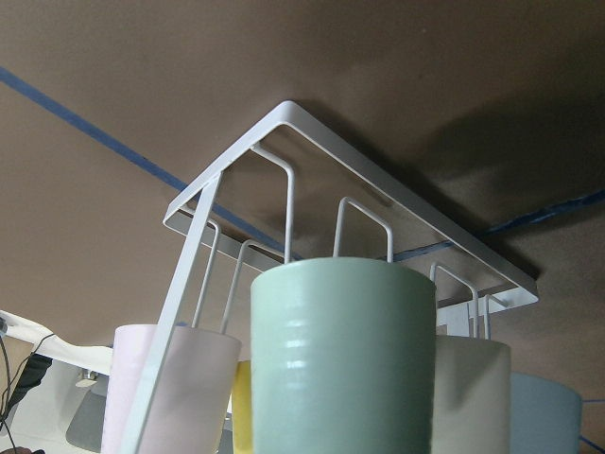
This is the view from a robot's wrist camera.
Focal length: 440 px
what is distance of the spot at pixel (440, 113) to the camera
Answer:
198 mm
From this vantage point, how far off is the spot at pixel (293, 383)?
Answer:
142 mm
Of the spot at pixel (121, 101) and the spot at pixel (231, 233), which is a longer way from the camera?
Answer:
the spot at pixel (231, 233)
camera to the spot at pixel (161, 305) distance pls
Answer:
441 mm
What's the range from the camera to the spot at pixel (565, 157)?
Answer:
211 mm
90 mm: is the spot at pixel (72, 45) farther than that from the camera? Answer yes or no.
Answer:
yes
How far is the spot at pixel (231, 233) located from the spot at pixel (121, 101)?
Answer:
120 mm
